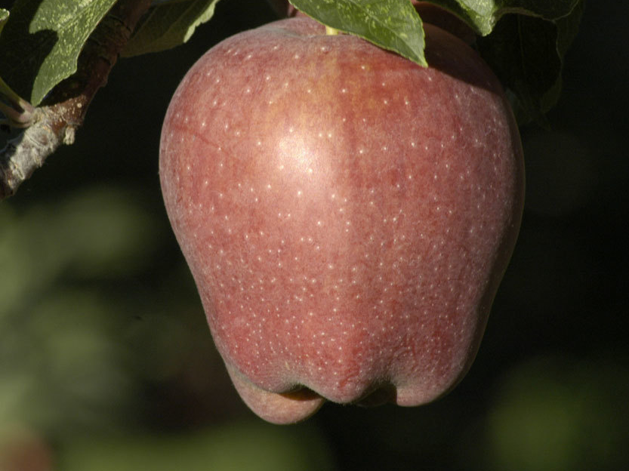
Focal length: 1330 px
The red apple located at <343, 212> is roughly 7 centimeters across.
